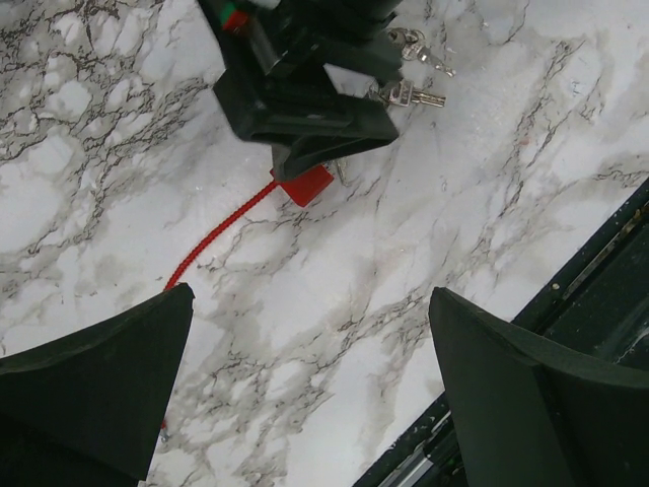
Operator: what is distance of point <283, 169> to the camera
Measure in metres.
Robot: 0.222 metres
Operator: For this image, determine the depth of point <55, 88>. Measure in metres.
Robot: 0.275 metres
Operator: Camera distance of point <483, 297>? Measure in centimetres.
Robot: 31.2 centimetres
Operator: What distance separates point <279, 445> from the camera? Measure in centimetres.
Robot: 34.1 centimetres
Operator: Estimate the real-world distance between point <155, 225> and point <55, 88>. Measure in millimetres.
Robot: 115 millimetres
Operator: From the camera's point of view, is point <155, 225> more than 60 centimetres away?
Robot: No
